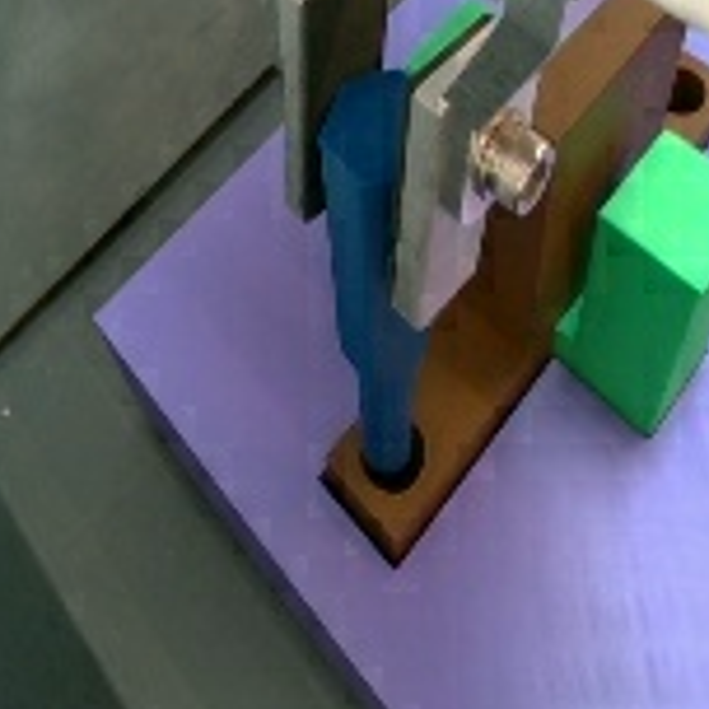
viewer distance to the spot at pixel [594, 95]: 17 cm
the spot at pixel [482, 277] / the spot at pixel [622, 142] distance: 5 cm
the spot at pixel [384, 622] or the spot at pixel [464, 244] farther away: The spot at pixel [384, 622]
the spot at pixel [492, 697] z-depth: 20 cm
